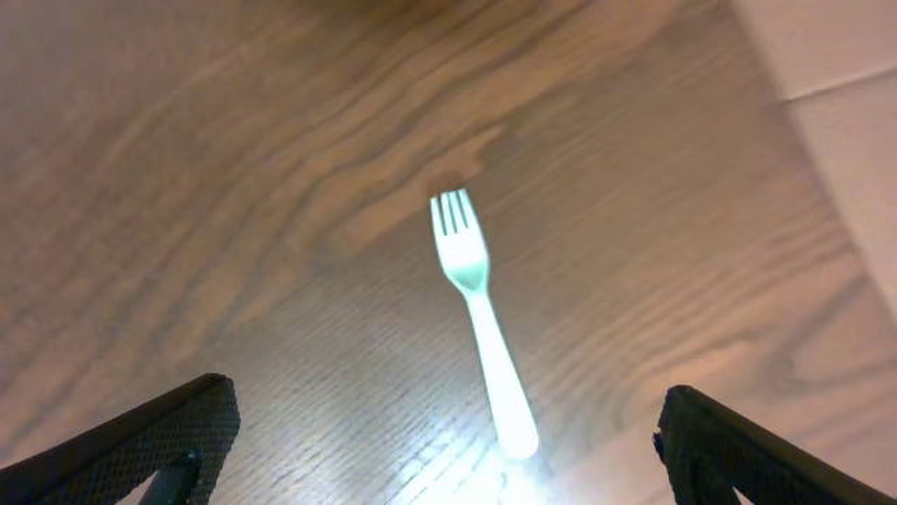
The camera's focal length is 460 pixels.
1. Determine the axial distance between the fingertips and the fork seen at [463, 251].
Options: 19.7 inches | 6.1 inches | 11.0 inches | 35.2 inches
6.1 inches
2. What side-to-side motion aligns the claw with the fork?
0.4 inches to the right
